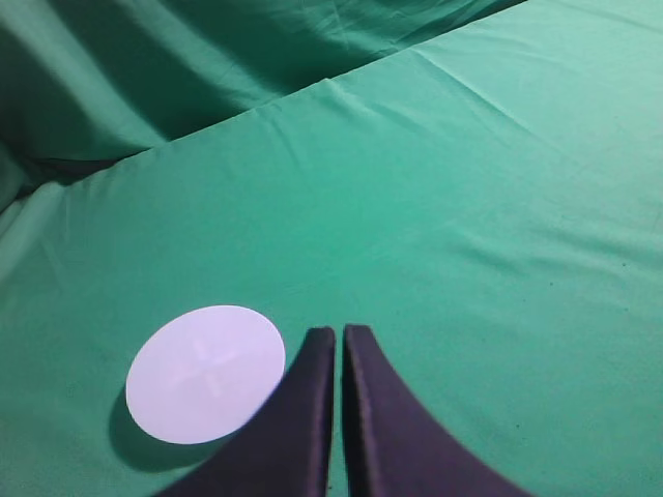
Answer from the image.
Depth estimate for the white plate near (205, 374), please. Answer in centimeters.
About 38.2 centimeters from the camera.
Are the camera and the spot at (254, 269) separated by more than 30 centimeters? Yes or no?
Yes.
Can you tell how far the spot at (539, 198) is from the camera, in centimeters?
About 43.9 centimeters.
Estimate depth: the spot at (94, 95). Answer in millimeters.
Somewhere near 646 millimeters.
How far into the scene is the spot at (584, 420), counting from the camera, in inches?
Its depth is about 11.7 inches.
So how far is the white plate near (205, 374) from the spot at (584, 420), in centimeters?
They're about 25.5 centimeters apart.
